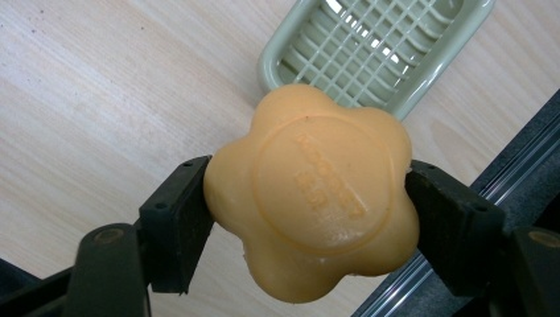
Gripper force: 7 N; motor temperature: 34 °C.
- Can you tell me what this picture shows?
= A black gripper holds a yellow-orange, flower-shaped bar of soap above a pale wood-look surface, with a light green slotted dish nearby.
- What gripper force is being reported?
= The gripper force is reported as 7 N.
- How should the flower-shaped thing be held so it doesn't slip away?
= Gently but firmly, from opposite sides.
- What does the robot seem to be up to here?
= It seems to be moving a bar of soap to or from a soap dish.
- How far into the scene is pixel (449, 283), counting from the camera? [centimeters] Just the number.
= 7.2
